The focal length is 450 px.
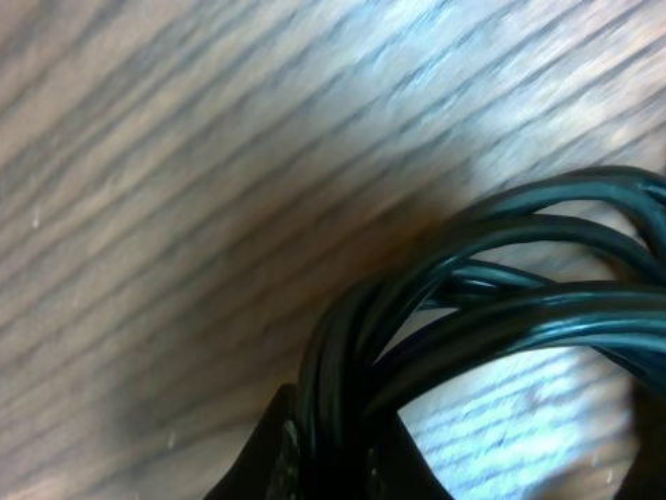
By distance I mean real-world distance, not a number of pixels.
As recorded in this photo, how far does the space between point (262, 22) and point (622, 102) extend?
7.2 centimetres

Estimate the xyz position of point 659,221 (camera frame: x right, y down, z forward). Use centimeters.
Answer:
(6.2, -0.5, 8.4)

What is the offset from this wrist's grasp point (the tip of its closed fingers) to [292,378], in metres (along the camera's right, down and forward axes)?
(-0.010, -0.005, 0.006)

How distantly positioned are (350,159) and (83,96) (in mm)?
57

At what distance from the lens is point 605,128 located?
8.7 cm

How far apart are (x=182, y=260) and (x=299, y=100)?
4.2cm

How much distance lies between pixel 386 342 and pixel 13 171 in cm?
8.8

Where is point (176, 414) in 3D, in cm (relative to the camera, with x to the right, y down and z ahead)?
(-3.6, 3.8, 10.5)

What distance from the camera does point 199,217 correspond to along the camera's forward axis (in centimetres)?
9.7

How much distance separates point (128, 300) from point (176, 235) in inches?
0.75

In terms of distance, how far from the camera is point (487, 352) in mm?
84

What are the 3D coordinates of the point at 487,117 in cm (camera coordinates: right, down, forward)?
(3.1, -2.6, 8.8)

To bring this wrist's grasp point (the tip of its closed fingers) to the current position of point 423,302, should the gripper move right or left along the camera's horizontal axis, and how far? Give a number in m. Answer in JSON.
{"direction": "right", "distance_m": 0.017}

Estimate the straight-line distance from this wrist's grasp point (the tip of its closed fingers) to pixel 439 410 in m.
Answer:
0.023

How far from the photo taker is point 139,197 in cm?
9.7

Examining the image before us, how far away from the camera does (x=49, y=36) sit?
0.093 metres

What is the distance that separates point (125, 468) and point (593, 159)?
4.95 inches

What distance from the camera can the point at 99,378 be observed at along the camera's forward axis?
105mm

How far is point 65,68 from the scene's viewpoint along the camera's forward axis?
9.4cm

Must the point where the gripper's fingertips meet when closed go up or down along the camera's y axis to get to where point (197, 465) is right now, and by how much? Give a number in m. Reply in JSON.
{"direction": "down", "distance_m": 0.017}

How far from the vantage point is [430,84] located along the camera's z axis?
0.289 ft

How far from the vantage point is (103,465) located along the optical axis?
109 millimetres
